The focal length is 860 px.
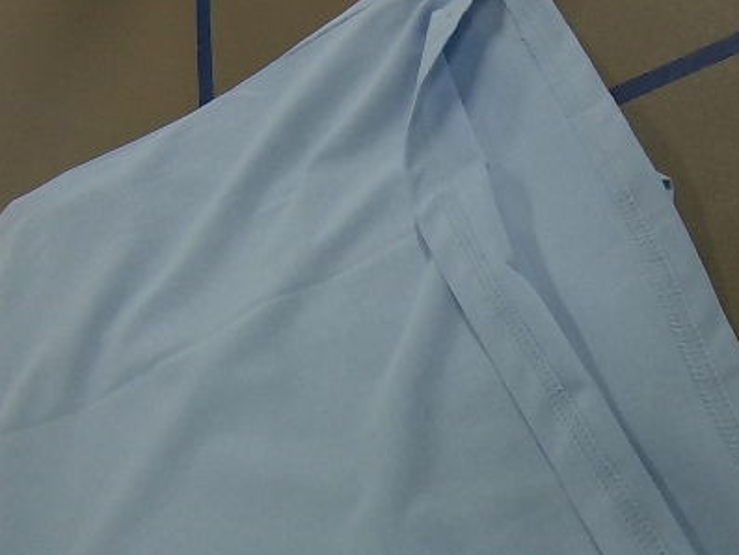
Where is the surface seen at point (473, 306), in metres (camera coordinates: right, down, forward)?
(0.042, 0.012, 0.343)

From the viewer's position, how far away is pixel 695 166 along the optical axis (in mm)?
327

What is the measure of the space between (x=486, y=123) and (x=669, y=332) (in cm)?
13.5

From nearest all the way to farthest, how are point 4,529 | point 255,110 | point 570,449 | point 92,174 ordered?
1. point 570,449
2. point 4,529
3. point 255,110
4. point 92,174

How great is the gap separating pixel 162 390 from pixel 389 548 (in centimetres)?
15.0

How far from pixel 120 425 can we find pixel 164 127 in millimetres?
179

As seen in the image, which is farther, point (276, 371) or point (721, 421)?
point (276, 371)

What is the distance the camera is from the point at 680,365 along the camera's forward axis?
11.49 inches

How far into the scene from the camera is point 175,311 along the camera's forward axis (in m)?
0.434

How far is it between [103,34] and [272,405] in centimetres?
32.8

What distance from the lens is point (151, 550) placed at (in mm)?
374

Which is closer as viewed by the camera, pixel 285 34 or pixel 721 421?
pixel 721 421

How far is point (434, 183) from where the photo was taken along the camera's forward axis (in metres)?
0.382

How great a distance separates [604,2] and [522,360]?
0.174m

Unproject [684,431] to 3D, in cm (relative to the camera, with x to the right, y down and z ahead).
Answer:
(10.6, 5.2, 28.1)

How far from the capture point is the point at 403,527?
0.318 metres

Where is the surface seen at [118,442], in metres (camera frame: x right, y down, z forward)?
(-0.118, 0.078, 0.413)

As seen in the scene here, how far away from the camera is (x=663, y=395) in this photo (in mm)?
290

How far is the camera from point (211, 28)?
533 mm

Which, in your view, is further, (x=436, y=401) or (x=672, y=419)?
(x=436, y=401)

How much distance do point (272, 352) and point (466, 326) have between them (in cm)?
9.5

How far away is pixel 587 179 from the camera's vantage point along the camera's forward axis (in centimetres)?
34.5

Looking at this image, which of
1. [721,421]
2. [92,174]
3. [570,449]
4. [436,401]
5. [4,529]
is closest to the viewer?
[721,421]
